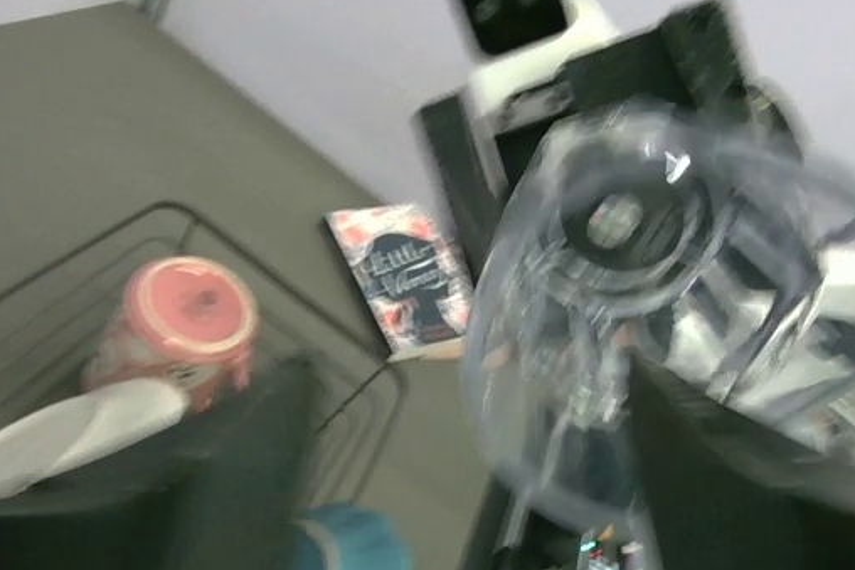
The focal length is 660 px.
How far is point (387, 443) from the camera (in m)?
0.637
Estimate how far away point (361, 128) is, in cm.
88.9
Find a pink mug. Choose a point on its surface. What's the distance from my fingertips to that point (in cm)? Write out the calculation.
Where the fingertips would meet: pixel (467, 363), depth ≈ 14.9 cm
Pink mug: pixel (182, 327), depth ≈ 42.5 cm
Forward = object depth - fingertip depth = 42.5 - 14.9 = 27.6 cm
Right of the fingertips ≈ -18.3 cm
Down from the fingertips ≈ 1.2 cm
Total distance = √(forward² + right² + down²) = √(27.6² + (-18.3)² + 1.2²) = 33.1 cm
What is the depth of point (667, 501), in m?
0.104
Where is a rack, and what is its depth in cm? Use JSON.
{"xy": [7, 360], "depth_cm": 48.2}
